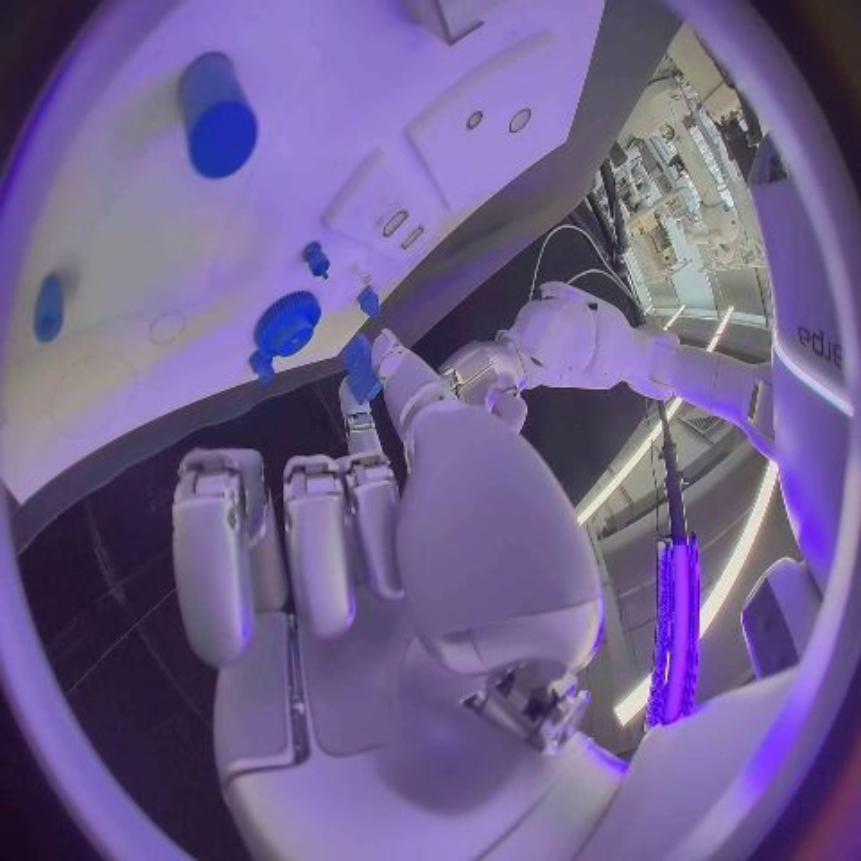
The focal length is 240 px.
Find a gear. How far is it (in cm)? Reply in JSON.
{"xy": [284, 325], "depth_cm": 16.6}
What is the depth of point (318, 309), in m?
0.191
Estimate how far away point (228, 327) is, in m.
0.134
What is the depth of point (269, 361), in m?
0.194
